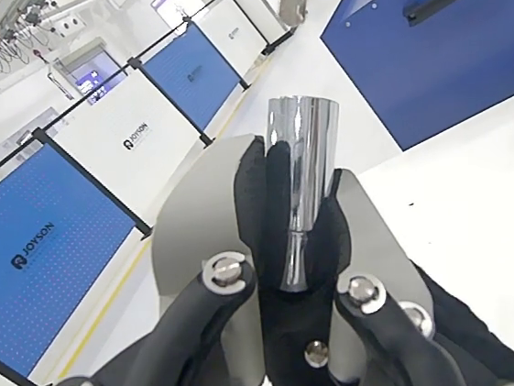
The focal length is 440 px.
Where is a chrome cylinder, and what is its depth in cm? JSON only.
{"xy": [299, 122], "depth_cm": 11.1}
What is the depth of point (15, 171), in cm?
305.1
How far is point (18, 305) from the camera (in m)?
2.722
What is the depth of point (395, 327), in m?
0.081
